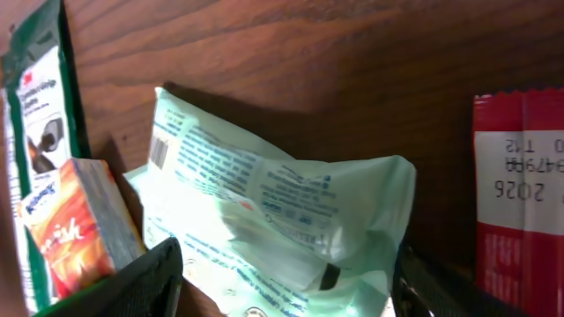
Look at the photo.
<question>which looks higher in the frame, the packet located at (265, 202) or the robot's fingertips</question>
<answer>The packet located at (265, 202) is higher in the frame.</answer>
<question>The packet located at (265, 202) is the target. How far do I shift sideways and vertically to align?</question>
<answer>I'd say 5 millimeters left and 13 millimeters up.</answer>
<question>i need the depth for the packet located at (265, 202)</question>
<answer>Somewhere near 104 millimeters.</answer>
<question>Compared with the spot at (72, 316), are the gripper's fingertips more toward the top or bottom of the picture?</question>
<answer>The gripper's fingertips are closer to the top edge than the spot at (72, 316).</answer>
